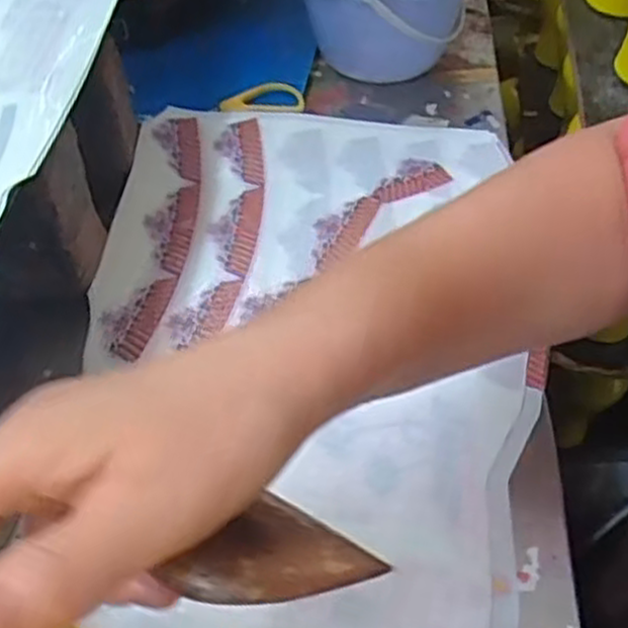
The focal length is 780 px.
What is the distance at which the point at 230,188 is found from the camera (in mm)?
550

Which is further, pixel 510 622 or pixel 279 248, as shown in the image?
pixel 279 248

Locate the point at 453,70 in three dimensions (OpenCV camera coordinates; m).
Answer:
(0.117, -0.205, 0.630)

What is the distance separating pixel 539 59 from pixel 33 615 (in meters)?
1.17

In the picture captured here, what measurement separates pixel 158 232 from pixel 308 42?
236 mm

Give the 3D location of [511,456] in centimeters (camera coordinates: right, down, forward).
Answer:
(10.7, 7.6, 42.6)

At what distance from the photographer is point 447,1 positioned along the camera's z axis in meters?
0.54

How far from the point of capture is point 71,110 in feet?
1.38

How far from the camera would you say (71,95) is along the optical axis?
0.41 meters

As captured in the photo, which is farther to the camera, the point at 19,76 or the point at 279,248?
the point at 279,248

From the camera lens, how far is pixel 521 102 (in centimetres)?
125.9

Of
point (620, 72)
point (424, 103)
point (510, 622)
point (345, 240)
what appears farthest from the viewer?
point (620, 72)

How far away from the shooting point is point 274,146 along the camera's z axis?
570 millimetres

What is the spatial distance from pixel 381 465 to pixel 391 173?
0.747 ft

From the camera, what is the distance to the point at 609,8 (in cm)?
80.3

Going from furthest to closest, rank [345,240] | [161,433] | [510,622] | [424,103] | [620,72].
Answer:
[620,72]
[424,103]
[345,240]
[510,622]
[161,433]

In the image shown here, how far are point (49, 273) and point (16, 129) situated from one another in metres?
0.11

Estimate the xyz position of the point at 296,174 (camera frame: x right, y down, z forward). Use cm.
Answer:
(-1.2, -10.2, 55.9)

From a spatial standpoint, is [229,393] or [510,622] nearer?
[229,393]

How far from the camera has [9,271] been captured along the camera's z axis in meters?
0.47

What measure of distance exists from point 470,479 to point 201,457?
0.23 metres

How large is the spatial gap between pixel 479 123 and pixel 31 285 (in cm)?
34.2

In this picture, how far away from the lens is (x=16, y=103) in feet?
1.34
